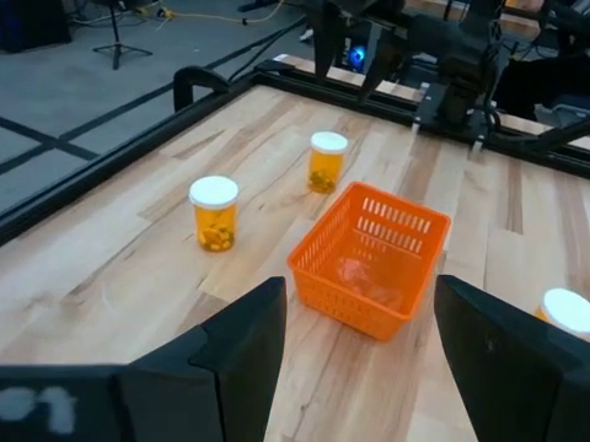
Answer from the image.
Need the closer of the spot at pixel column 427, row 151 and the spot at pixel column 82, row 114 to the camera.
spot at pixel column 427, row 151
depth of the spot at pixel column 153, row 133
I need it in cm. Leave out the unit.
55.8
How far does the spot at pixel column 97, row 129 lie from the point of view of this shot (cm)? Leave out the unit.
216.7
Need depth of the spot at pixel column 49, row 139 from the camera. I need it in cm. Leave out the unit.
205.4
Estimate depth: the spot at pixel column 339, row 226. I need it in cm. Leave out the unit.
42.1
